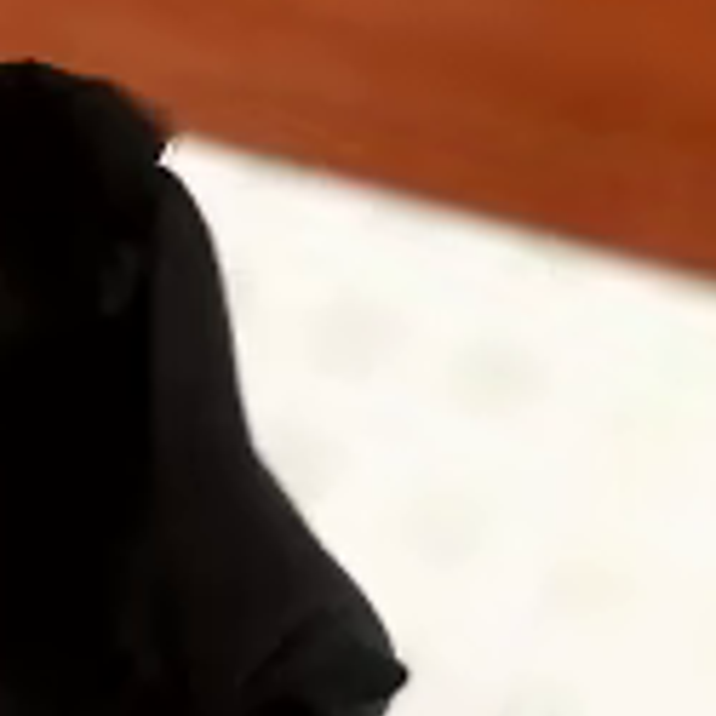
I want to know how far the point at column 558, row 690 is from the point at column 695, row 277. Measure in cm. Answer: 21.6 centimeters
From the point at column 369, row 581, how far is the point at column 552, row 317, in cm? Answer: 16.1 centimeters
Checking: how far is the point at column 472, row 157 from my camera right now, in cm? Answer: 68.5 centimeters
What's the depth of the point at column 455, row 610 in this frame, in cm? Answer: 61.5 centimeters
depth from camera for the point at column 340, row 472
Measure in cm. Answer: 64.6 centimeters
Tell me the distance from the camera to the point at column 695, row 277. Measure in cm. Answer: 67.3 centimeters
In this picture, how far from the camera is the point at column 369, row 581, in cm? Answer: 62.3 centimeters
